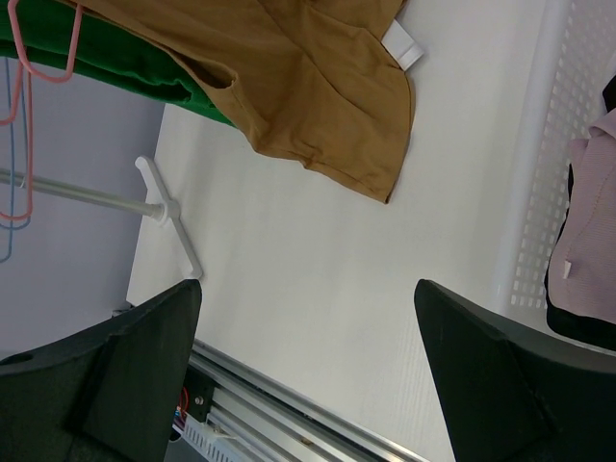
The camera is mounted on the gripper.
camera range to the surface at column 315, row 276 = 50.6 cm
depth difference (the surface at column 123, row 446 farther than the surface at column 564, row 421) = 2.4 cm
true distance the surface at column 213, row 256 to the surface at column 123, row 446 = 58.6 cm
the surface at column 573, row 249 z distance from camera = 25.0 cm
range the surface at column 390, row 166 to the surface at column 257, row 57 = 20.9 cm
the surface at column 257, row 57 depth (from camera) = 45.6 cm
